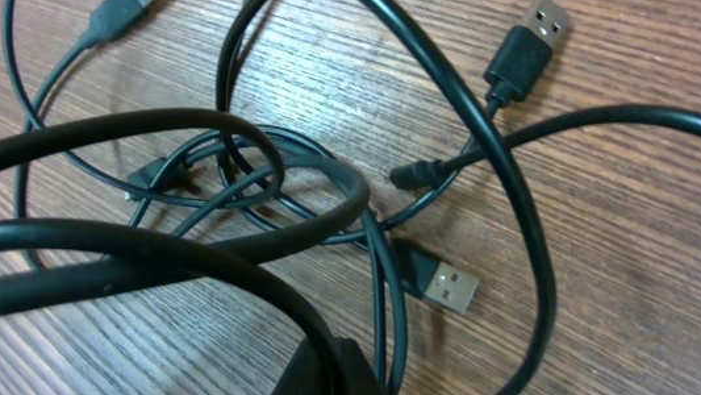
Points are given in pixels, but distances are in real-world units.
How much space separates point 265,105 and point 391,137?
0.175 feet

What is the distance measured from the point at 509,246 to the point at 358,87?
0.246 ft

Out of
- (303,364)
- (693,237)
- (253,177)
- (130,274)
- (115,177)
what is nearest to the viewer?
(130,274)

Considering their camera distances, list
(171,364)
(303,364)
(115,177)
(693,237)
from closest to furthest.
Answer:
(303,364) → (693,237) → (171,364) → (115,177)

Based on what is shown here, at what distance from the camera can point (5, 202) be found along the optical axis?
0.212 m

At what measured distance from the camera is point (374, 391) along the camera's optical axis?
6.8 cm

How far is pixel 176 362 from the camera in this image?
16.6 centimetres

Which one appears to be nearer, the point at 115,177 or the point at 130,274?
the point at 130,274

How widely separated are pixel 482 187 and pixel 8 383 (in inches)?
9.25

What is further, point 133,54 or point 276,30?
point 133,54

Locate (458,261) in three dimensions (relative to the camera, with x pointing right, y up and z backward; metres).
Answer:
(0.034, -0.020, -0.136)

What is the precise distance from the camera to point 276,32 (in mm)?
169

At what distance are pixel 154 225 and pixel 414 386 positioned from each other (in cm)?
12.2

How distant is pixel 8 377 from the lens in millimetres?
197

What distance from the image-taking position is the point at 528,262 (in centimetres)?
13.0

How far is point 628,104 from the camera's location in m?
0.126

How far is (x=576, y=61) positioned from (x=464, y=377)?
102mm

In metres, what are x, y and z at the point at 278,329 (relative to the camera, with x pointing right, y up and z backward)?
(-0.026, -0.048, -0.154)

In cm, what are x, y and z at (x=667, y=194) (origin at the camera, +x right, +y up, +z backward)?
(8.7, 0.1, -12.1)

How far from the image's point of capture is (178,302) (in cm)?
16.9

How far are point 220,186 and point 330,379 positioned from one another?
11.0 cm

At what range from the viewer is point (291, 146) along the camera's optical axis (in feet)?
0.520

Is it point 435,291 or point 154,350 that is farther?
point 154,350
